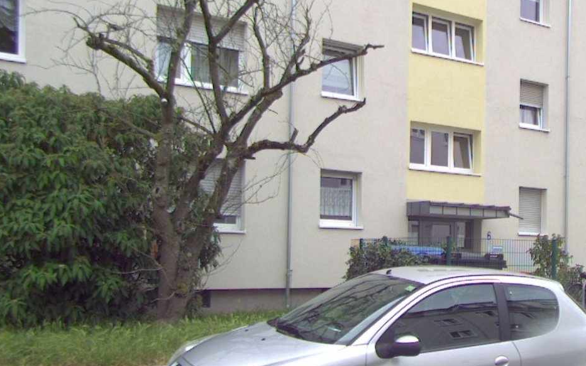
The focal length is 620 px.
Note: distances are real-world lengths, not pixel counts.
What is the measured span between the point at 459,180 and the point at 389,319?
11430mm

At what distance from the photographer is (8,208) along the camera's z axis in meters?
8.58

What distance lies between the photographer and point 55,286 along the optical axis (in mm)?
9256

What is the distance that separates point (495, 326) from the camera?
4.49 meters

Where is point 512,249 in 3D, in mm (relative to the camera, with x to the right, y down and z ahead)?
(5784, 1650, 15581)

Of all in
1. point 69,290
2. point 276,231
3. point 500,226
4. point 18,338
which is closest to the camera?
point 18,338

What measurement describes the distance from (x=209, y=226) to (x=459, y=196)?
687 centimetres

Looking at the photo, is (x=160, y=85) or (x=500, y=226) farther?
(x=500, y=226)

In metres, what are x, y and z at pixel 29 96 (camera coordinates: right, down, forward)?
(-3.55, -1.10, 9.37)

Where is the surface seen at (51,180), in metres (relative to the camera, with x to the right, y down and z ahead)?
(-3.07, 0.00, 8.68)

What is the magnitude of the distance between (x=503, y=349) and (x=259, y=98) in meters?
6.56

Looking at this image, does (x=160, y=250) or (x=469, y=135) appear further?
(x=469, y=135)

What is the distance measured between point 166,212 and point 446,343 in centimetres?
730

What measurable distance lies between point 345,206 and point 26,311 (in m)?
7.44

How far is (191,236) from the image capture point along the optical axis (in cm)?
942

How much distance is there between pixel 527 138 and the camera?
16014 millimetres

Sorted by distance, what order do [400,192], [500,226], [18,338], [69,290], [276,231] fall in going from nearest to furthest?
[18,338] < [69,290] < [276,231] < [400,192] < [500,226]

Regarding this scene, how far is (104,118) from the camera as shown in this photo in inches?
377

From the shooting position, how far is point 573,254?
53.7ft

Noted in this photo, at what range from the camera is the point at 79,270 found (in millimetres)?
8855

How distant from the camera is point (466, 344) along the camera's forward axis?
4373 millimetres

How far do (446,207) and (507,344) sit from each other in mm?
9468
